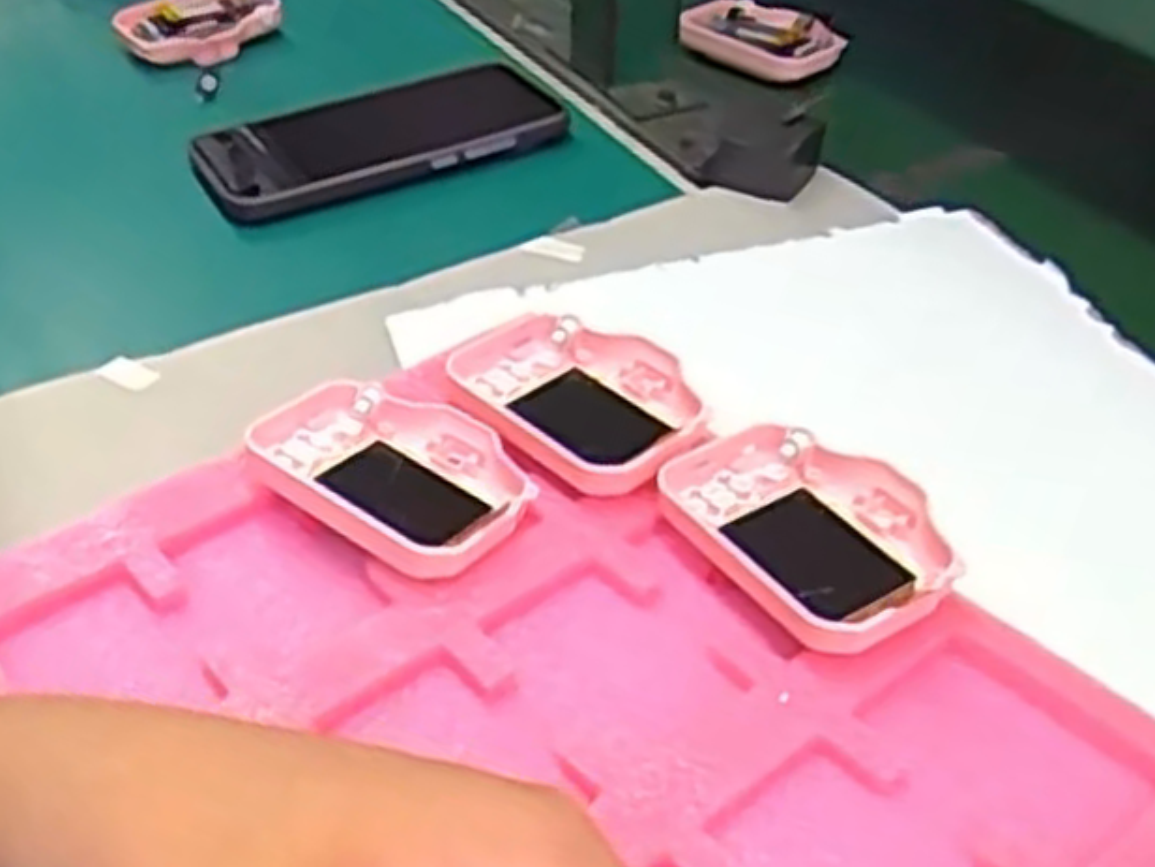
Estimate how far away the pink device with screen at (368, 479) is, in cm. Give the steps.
Edge pixels: (290, 401), (505, 538)
Real size ≈ 7.9 cm
Size in the image = √((505 − 290)² + (538 − 401)²) = 255 px
Focal length ≈ 1390 px
Depth = focal length × real size / size in the image = 1390 × 7.9 / 255 = 43.1 cm
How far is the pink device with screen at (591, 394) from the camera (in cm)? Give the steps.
Edge pixels: (460, 345), (652, 480)
Real size ≈ 7.7 cm
Size in the image = √((652 − 460)² + (480 − 345)²) = 235 px
Depth = focal length × real size / size in the image = 1390 × 7.7 / 235 = 45.5 cm
